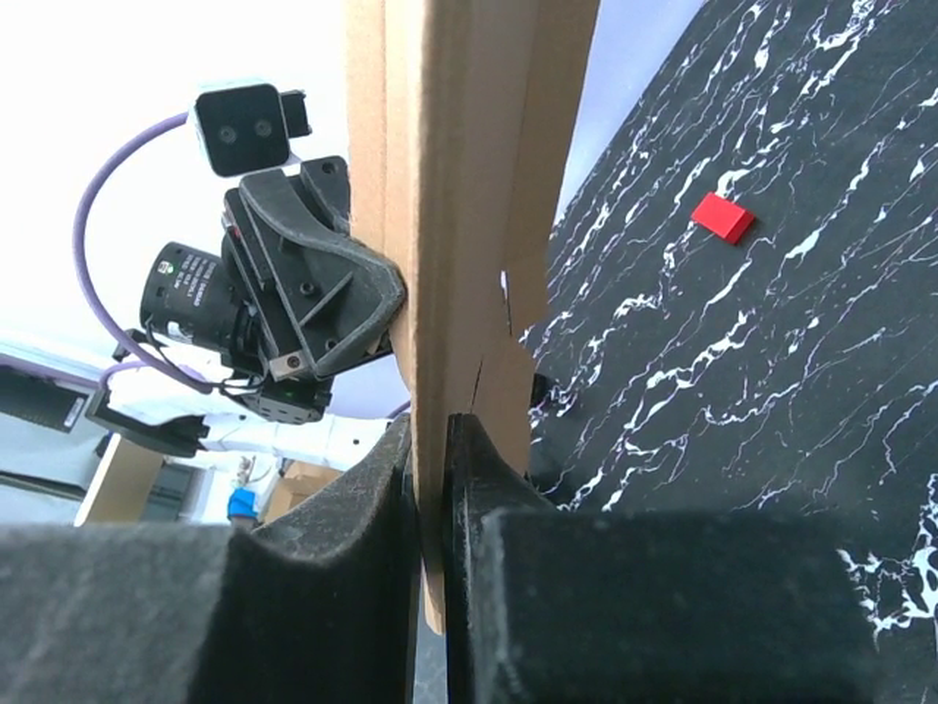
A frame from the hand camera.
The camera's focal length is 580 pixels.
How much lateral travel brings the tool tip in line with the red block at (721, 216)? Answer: 23.5 centimeters to the right
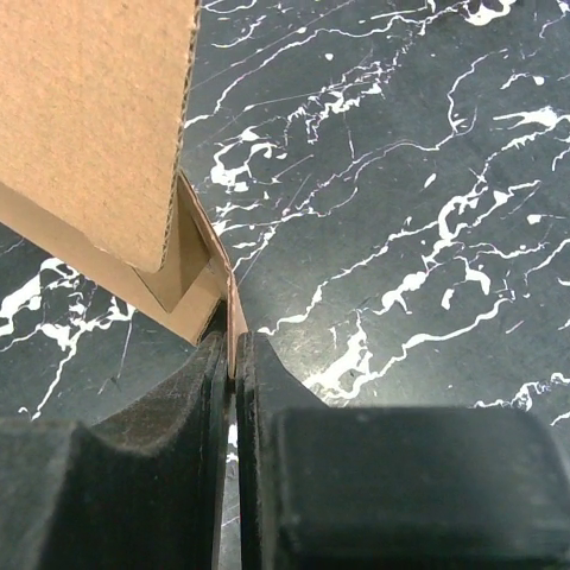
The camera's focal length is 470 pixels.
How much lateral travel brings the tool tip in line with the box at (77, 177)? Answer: 3.3 centimeters to the left
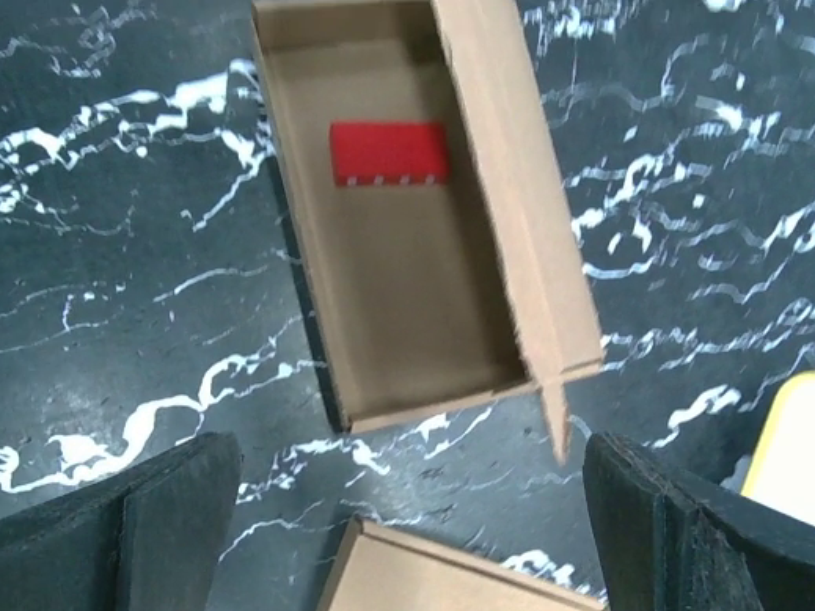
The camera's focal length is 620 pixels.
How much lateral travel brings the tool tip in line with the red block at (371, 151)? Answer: 2.3 centimeters to the left
